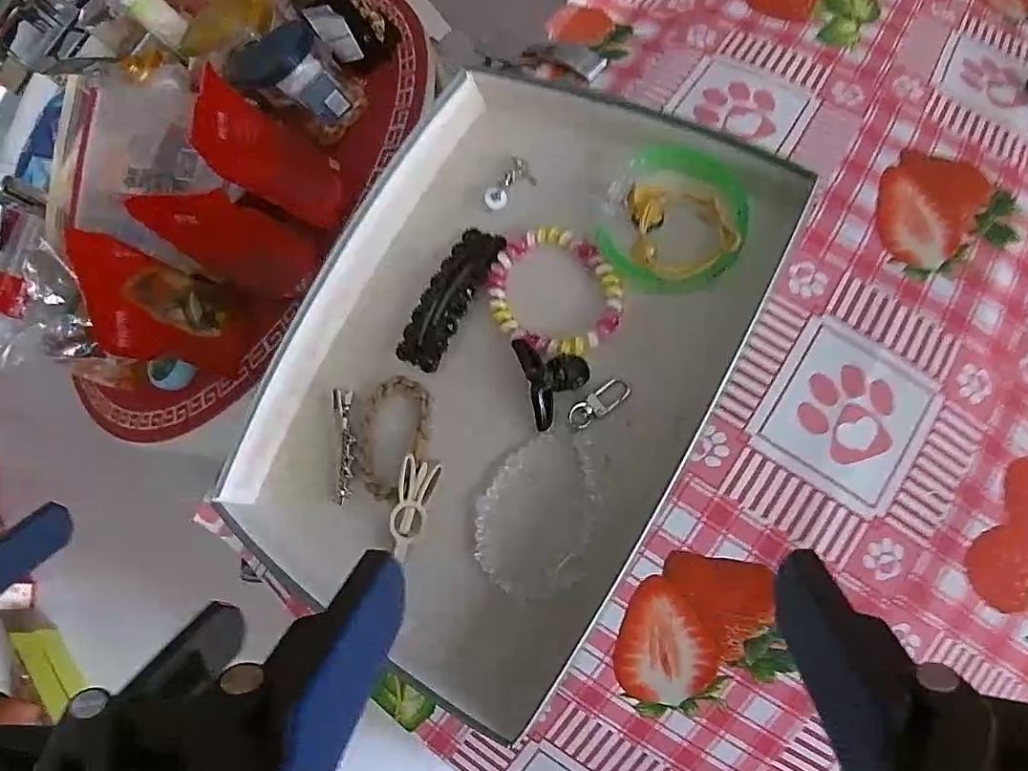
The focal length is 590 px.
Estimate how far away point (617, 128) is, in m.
0.283
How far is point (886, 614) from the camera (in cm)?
22.7
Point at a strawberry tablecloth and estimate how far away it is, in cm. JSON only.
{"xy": [967, 367], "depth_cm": 23.8}
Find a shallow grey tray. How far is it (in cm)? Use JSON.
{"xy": [451, 673], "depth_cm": 25.7}
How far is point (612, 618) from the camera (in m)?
0.255
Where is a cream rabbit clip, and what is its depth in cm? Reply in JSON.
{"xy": [413, 505], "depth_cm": 27.5}
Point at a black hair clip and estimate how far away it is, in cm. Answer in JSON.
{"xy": [446, 300], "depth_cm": 28.9}
